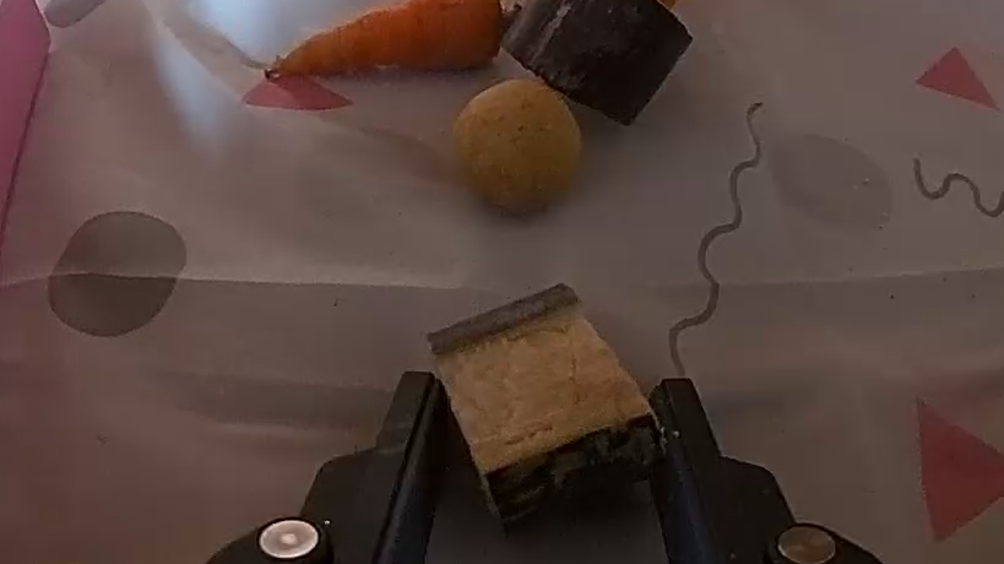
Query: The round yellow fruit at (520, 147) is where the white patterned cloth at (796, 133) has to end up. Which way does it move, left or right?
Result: left
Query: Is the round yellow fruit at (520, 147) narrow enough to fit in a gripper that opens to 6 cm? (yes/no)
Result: yes
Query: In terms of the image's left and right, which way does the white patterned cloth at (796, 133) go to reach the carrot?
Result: left
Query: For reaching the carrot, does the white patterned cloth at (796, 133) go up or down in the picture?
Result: up
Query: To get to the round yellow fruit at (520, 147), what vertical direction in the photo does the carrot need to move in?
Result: down
